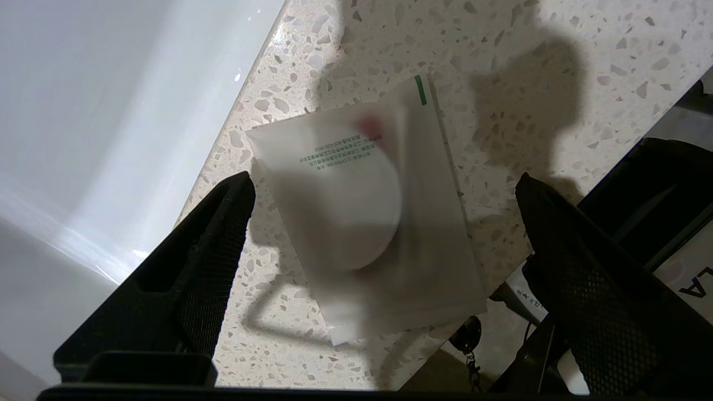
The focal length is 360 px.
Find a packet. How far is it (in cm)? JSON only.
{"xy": [352, 159], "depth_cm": 12.3}
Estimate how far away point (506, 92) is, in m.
0.121
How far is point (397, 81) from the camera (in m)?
0.123
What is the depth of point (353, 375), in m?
0.171
